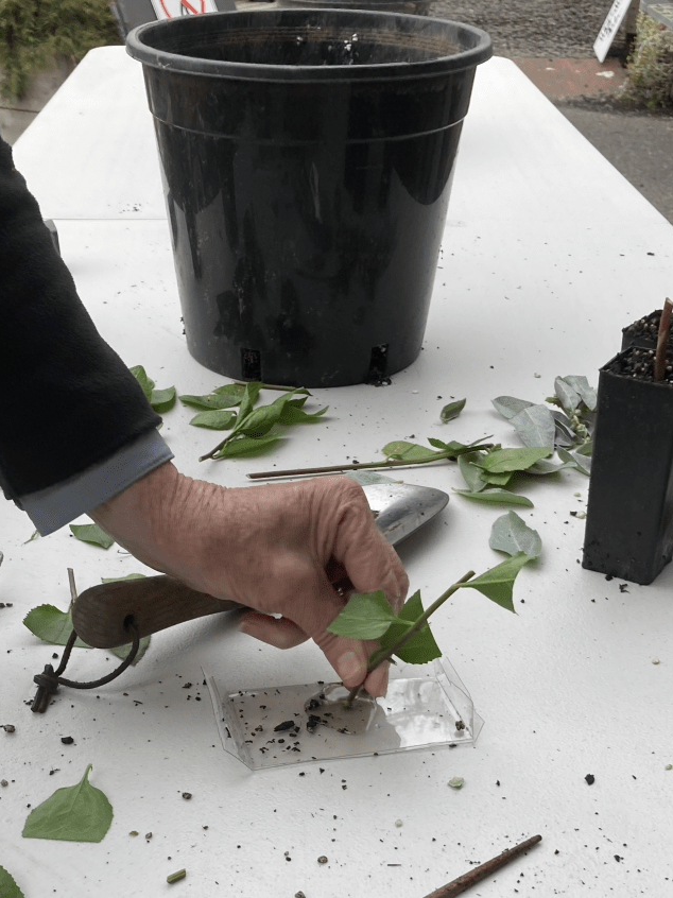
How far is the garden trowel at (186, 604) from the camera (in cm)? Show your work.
Edge pixels: (81, 637), (447, 502)
Physical size ≈ 24.5 cm
Size in the image = √((447 − 81)² + (637 − 502)²) = 390 px
Focal length ≈ 1010 px
Distance = focal length × physical size ÷ size in the image = 1010 × 24.5 ÷ 390 = 63.4 cm
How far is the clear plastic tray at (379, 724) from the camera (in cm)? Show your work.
Edge pixels: (217, 724), (472, 703)
Physical size ≈ 15.6 cm
Size in the image = √((472 − 217)² + (724 − 703)²) = 256 px
Distance = focal length × physical size ÷ size in the image = 1010 × 15.6 ÷ 256 = 61.5 cm
